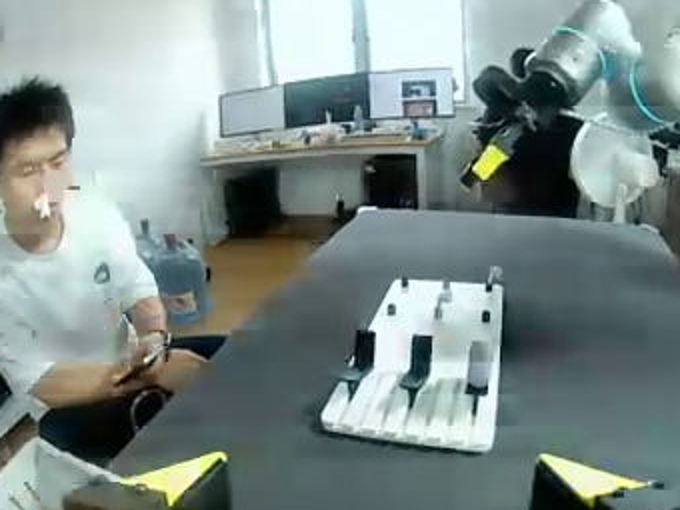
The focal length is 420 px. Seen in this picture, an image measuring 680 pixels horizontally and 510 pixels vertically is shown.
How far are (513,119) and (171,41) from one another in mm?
2965

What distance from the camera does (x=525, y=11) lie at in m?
2.383

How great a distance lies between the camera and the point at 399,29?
110.78 inches

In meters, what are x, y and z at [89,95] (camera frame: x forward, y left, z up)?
(2.101, 1.528, 1.009)

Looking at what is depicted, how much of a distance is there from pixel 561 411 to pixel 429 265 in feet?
1.195

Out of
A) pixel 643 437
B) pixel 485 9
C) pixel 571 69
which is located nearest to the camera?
pixel 643 437

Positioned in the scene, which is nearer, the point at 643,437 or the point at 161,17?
the point at 643,437

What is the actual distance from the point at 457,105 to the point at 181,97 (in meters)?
1.984

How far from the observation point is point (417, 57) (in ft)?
9.346

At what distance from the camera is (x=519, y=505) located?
0.825 ft

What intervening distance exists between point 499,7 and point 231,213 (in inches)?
102.66

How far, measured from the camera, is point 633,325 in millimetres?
438

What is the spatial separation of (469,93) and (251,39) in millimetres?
1814

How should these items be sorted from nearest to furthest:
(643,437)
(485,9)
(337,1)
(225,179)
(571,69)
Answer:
(643,437), (571,69), (485,9), (337,1), (225,179)

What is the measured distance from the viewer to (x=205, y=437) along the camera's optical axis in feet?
1.212

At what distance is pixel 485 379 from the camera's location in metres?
0.342

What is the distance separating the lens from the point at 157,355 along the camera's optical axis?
694 mm

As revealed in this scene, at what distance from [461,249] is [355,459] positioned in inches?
18.97

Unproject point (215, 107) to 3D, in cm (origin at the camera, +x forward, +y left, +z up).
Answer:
(315.5, 101.4, 120.6)

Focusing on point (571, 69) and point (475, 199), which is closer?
point (571, 69)

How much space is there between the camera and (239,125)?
3.083 meters

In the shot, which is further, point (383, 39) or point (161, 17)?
point (383, 39)

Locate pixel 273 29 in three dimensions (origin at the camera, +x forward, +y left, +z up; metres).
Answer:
(3.144, 0.589, 1.904)
